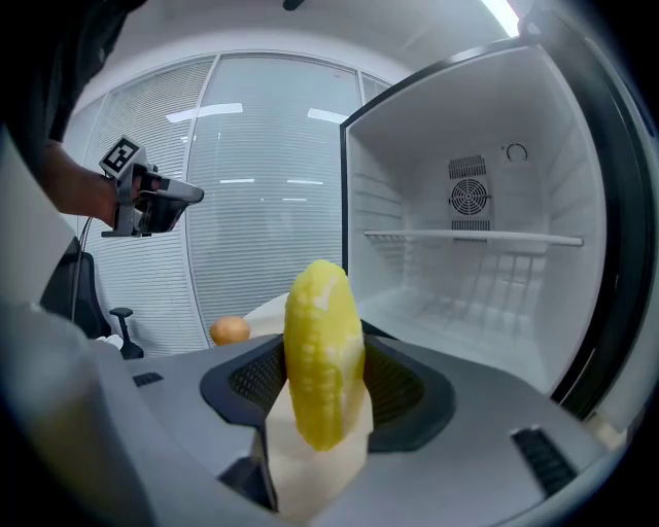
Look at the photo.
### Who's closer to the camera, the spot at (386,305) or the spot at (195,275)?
the spot at (386,305)

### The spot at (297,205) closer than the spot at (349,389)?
nope

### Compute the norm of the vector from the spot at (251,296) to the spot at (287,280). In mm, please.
roughly 231 mm

